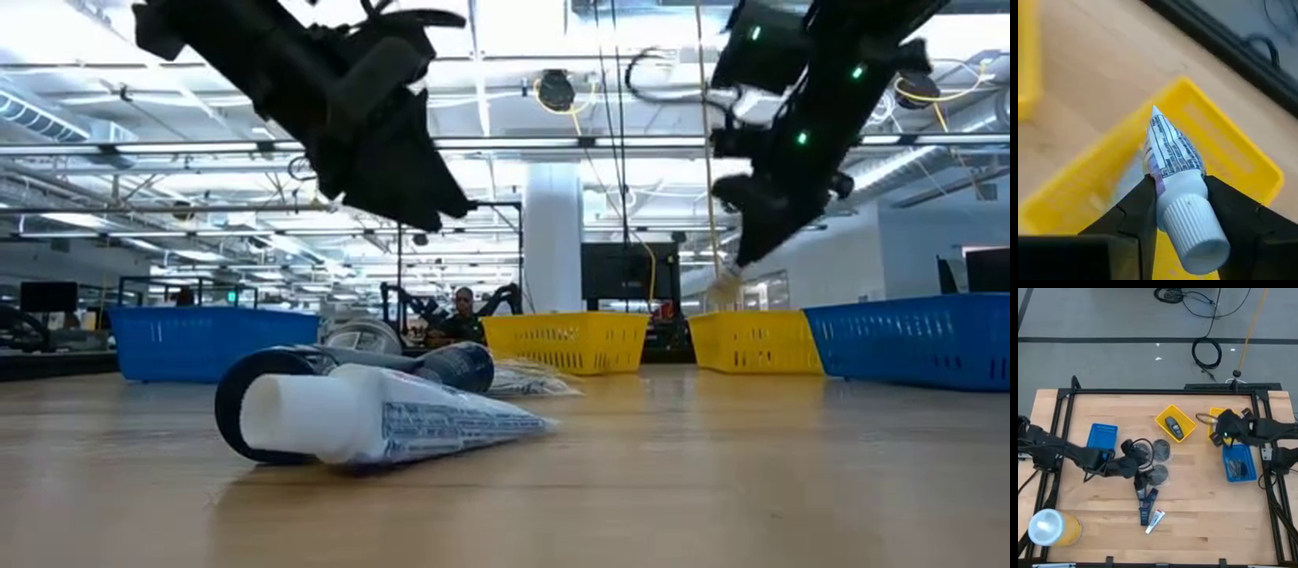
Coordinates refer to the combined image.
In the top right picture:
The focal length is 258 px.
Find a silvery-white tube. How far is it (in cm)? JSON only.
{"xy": [1172, 156], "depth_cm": 9.8}
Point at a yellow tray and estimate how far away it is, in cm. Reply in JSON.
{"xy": [1230, 164], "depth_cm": 20.1}
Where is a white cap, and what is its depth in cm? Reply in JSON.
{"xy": [1196, 232], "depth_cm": 7.2}
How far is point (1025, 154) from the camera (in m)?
0.202
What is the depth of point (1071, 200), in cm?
15.6
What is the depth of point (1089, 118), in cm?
22.7
